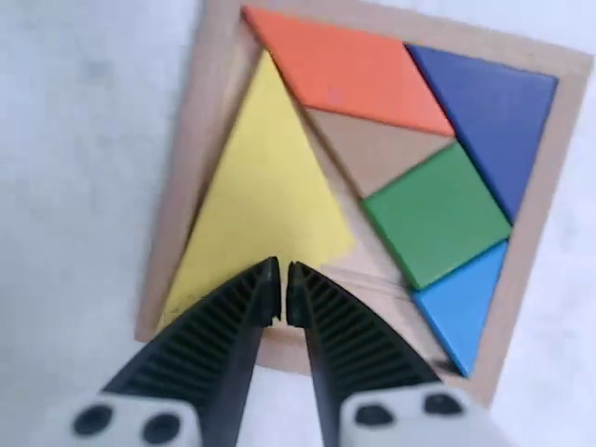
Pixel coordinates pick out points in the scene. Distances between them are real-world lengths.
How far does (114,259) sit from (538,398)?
0.155 m

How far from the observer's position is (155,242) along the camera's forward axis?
14.1 cm

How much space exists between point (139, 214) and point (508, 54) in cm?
13.3

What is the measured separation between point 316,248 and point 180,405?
0.243 feet

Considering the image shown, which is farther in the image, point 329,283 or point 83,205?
point 83,205

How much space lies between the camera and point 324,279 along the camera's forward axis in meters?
0.118

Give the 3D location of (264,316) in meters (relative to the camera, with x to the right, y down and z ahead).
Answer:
(-0.012, 0.026, 0.119)

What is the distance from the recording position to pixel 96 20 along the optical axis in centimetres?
14.2

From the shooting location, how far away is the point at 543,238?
0.143m

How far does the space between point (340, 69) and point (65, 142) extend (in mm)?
97

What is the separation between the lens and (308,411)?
0.147 meters

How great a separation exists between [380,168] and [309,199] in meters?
0.025

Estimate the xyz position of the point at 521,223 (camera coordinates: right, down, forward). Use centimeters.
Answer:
(7.1, 0.0, 13.8)

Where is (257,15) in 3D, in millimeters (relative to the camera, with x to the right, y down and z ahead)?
(-15, -66, 134)

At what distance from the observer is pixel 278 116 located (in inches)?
5.38

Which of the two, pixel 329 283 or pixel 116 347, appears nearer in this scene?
pixel 329 283

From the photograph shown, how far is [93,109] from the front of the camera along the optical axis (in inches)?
5.68

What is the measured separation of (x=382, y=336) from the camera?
98mm

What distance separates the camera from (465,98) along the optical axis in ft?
0.444

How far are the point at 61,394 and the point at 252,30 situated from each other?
5.52 inches

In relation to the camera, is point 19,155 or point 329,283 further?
point 19,155
